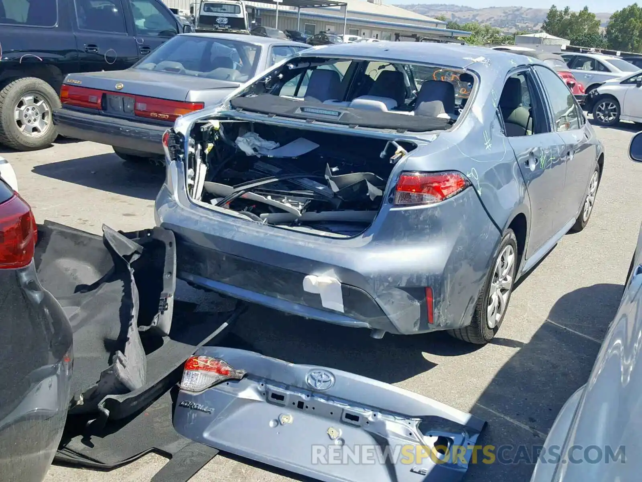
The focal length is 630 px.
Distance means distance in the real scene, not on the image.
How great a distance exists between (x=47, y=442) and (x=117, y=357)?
669 millimetres

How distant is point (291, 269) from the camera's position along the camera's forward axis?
308 centimetres

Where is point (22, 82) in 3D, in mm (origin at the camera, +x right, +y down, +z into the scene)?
(-3504, -1859, 7406)

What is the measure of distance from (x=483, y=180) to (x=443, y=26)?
5929 cm

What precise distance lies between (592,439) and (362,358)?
222 centimetres

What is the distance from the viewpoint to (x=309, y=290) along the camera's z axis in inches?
120

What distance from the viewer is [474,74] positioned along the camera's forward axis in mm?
3699

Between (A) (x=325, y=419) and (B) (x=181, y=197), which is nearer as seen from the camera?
(A) (x=325, y=419)

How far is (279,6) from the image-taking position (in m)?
35.5

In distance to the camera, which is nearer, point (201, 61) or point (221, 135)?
point (221, 135)

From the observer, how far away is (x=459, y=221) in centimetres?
308

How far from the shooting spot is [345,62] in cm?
477

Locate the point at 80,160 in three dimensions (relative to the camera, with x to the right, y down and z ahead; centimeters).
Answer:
(-293, -98, 768)

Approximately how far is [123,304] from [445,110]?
2.31 meters

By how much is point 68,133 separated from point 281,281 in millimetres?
4536

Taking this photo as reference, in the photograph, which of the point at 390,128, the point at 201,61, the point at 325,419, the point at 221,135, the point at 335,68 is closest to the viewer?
the point at 325,419

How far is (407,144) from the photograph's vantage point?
3.43m

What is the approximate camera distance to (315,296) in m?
3.06

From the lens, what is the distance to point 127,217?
575cm

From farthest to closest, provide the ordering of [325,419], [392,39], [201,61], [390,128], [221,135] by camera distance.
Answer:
[392,39] → [201,61] → [221,135] → [390,128] → [325,419]

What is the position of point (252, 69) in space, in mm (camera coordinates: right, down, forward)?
(-761, -1896, 6969)

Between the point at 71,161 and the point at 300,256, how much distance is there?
5.51 meters

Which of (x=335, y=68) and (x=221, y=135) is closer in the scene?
(x=221, y=135)
